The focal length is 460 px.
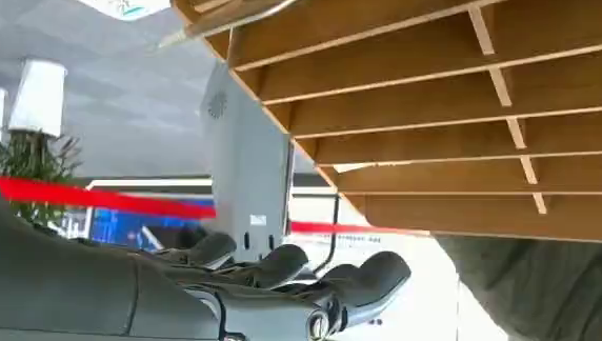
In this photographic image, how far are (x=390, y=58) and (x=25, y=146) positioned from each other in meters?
2.877

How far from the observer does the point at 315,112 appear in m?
0.218

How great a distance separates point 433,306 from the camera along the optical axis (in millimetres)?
5191

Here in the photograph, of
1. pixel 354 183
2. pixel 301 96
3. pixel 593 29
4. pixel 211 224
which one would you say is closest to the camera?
pixel 593 29

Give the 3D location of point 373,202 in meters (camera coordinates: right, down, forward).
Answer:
(0.041, 0.019, 0.269)

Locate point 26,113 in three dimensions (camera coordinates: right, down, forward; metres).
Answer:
(-1.572, -0.329, 2.493)

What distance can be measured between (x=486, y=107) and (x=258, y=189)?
121.3 cm

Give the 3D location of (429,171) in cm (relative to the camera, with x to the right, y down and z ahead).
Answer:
(6.4, 0.0, 23.3)

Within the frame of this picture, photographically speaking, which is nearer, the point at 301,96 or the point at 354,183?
the point at 301,96

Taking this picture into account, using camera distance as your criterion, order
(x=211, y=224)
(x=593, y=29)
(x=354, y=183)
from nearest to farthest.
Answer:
1. (x=593, y=29)
2. (x=354, y=183)
3. (x=211, y=224)

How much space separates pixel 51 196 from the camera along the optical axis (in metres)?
1.121

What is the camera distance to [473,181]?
8.57 inches

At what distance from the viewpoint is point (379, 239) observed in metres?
5.360

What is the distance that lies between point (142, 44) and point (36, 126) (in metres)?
0.842

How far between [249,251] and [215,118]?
0.427 meters

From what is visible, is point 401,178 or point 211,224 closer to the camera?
point 401,178

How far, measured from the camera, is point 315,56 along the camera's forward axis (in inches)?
7.63

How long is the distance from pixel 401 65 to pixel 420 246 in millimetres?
5169

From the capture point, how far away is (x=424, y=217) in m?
0.254

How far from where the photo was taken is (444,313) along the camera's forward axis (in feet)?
17.864

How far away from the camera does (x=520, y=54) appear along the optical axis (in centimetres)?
14.5

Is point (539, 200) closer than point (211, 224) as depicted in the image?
Yes

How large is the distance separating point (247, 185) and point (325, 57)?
116.3cm
